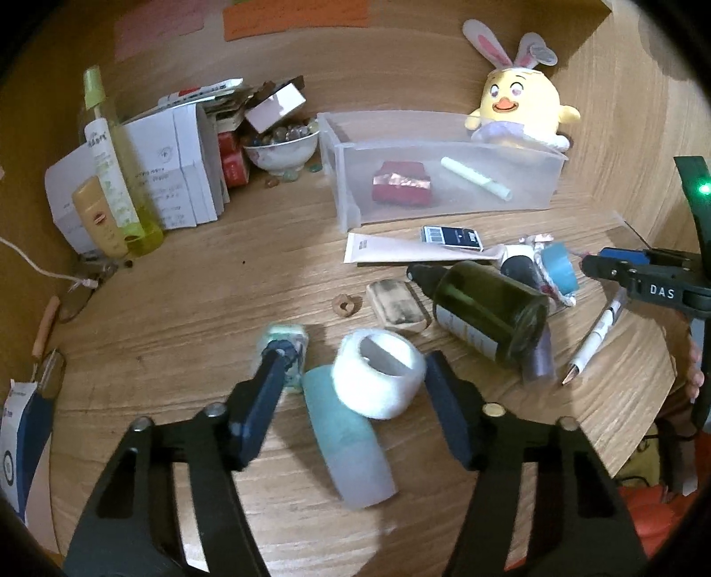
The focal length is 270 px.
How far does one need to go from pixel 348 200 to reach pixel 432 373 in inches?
6.15

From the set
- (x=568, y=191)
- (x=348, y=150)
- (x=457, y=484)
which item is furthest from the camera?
(x=568, y=191)

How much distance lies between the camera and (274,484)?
98 millimetres

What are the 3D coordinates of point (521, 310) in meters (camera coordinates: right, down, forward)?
(0.071, 0.010, 0.102)

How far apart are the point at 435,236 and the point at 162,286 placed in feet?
0.772

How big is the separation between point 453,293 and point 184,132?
26.0cm

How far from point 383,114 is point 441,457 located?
0.352 m

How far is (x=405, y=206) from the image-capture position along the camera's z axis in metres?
0.230

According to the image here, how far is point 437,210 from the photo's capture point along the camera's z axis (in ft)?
0.786

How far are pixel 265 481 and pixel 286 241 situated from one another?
18.2 centimetres

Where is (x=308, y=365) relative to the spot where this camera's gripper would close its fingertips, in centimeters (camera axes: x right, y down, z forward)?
(-2.5, 0.8, 1.4)

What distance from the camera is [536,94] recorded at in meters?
0.263

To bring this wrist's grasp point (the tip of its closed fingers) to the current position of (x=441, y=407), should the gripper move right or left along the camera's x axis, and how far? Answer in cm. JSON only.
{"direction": "right", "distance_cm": 3.0}

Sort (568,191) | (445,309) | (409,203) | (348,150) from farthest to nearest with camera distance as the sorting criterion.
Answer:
1. (568,191)
2. (409,203)
3. (348,150)
4. (445,309)

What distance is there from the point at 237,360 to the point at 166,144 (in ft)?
0.706

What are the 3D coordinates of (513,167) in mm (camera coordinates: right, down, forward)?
(152, -116, 212)

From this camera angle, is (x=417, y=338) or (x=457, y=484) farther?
(x=417, y=338)

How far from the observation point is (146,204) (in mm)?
218

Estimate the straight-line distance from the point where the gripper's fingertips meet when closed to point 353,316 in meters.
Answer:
0.041

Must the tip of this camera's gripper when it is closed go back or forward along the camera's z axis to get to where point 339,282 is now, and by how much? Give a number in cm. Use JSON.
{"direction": "forward", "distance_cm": 5.8}

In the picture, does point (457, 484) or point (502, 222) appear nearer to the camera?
point (457, 484)

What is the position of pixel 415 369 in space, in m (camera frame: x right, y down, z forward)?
(0.024, 0.032, 0.103)

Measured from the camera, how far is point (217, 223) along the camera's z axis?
0.845 feet

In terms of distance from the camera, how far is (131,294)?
0.190 m

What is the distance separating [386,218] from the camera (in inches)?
9.26

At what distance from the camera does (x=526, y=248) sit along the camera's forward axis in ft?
0.582

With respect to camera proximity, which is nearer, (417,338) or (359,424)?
(359,424)
